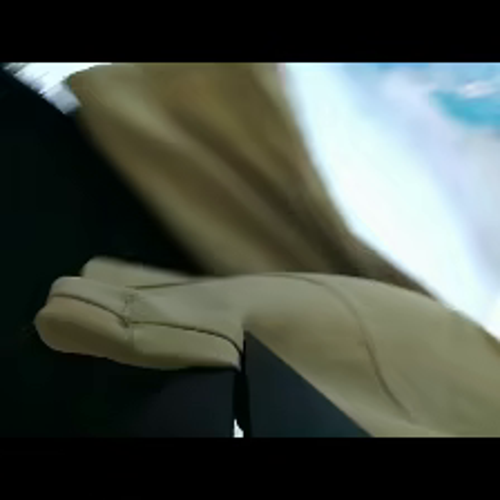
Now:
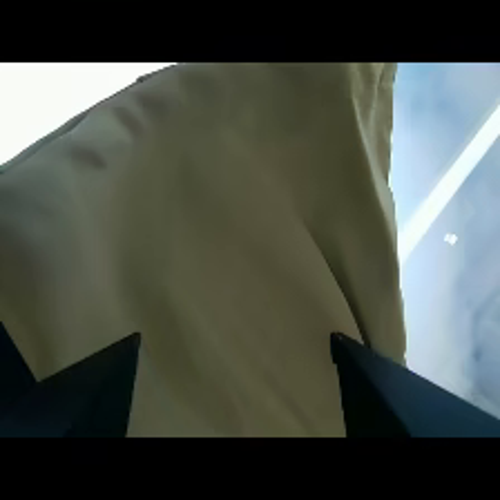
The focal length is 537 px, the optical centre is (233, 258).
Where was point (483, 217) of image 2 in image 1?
[424, 129]
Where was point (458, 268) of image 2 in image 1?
[416, 164]
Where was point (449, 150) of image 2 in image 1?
[380, 87]
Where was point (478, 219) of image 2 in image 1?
[420, 131]
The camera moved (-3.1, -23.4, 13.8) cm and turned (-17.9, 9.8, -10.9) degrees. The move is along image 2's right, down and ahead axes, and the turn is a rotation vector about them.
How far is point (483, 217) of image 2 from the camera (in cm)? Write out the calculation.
Same point in image 1: (424, 129)
Lens distortion: small
Corrected for the turn = (424, 129) rotated by (17.9, -9.8, 10.9) degrees = (381, -21)
Disparity in y = -21 - 217 = -238 px
Pixels from centre = -21 - 258 = -279 px
Depth = (focal length · move down - pixels from centre · move ahead) / disparity = (537 · (-23.4) - (-279) · 13.8) / (-238) = (-12565.8 - (-3850.2)) / (-238) = -8715.6 / (-238) = 36.6 cm
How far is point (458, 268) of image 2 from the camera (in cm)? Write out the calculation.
Same point in image 1: (416, 164)
Lens distortion: small
Corrected for the turn = (416, 164) rotated by (17.9, -9.8, 10.9) degrees = (362, 16)
Disparity in y = 16 - 268 = -252 px
Pixels from centre = 16 - 258 = -242 px
Depth = (focal length · move down - pixels from centre · move ahead) / disparity = (537 · (-23.4) - (-242) · 13.8) / (-252) = (-12565.8 - (-3339.6)) / (-252) = -9226.2 / (-252) = 36.6 cm
